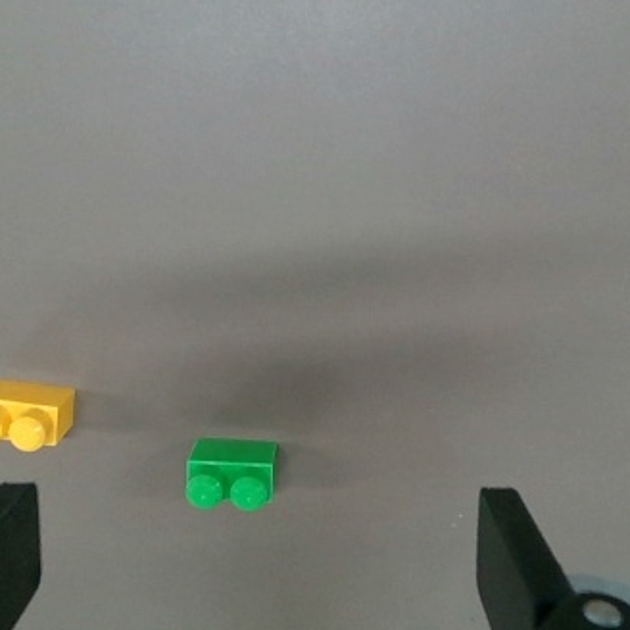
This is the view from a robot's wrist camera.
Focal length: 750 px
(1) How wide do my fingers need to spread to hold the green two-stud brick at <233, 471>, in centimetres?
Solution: 6 cm, roughly.
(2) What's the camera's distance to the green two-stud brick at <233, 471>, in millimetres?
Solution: Looks like 538 mm.
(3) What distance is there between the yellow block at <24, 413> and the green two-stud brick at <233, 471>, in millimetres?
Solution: Looks like 156 mm.
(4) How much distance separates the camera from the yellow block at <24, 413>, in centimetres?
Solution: Somewhere near 53 cm.
